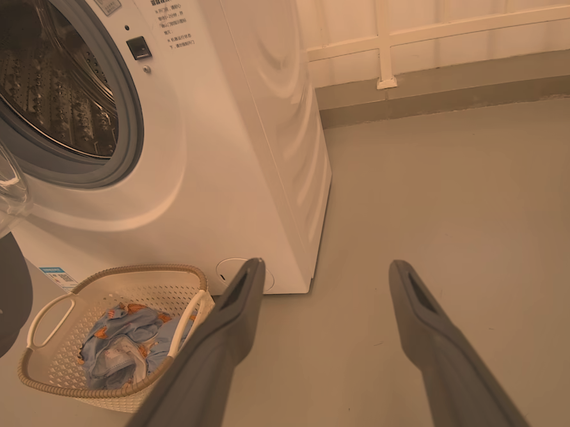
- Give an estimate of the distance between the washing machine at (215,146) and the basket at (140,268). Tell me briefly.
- 312 mm
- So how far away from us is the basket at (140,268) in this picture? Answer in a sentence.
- The camera is 584 mm from the basket at (140,268).
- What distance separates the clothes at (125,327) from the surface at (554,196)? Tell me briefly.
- Somewhere around 822 mm.
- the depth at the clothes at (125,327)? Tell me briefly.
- Somewhere near 524 mm.
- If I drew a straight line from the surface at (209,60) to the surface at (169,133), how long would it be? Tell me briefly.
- Approximately 122 mm.
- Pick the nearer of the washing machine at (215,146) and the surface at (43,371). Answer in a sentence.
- The washing machine at (215,146) is closer to the camera.
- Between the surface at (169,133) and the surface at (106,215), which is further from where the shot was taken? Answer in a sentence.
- It would be the surface at (106,215).
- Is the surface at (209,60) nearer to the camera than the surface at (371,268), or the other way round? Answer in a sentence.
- The closer one is the surface at (209,60).
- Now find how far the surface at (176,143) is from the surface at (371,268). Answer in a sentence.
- I get 392 mm.
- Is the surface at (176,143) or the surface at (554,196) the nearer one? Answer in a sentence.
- I'd say the surface at (176,143).
